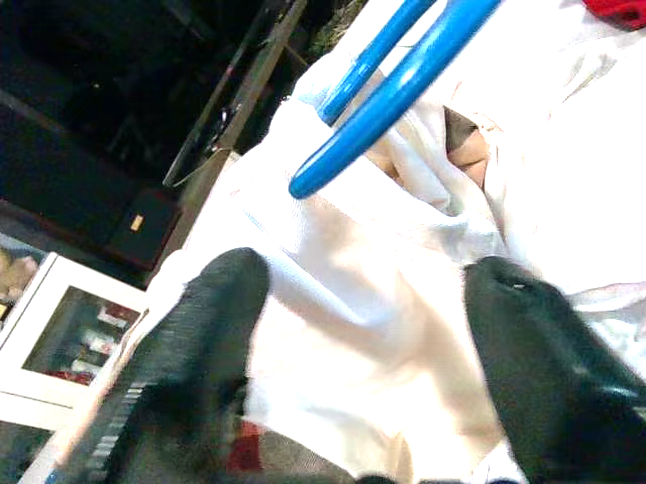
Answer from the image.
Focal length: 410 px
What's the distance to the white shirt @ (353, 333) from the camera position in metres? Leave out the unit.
0.147
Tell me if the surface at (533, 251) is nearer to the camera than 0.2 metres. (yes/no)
No.
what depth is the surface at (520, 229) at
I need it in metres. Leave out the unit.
0.272
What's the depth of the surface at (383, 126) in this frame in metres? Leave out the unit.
0.076
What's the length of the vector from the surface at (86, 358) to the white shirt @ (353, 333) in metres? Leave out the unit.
1.216
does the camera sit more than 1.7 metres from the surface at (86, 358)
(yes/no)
No.
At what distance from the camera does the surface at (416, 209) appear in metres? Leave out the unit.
0.104
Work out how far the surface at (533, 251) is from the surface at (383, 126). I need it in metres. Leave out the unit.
0.220
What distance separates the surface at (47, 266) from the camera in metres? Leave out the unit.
1.055
